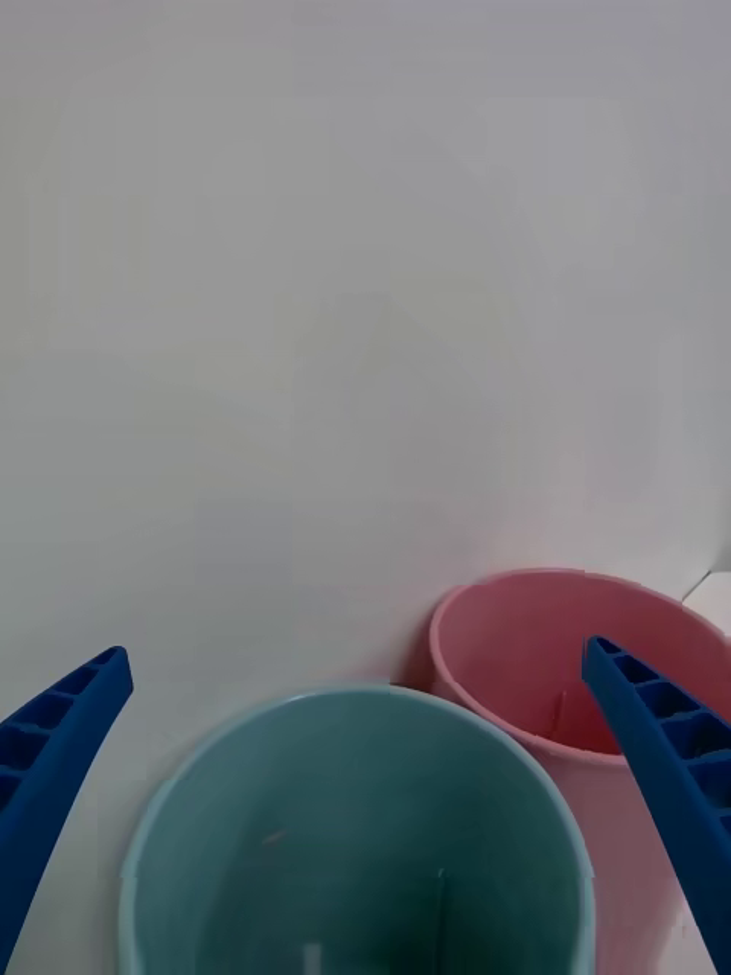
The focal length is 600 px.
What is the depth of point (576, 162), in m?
0.33
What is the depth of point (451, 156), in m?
0.27
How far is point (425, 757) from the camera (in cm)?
29.0
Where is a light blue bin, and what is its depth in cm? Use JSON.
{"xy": [352, 831], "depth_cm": 30.4}
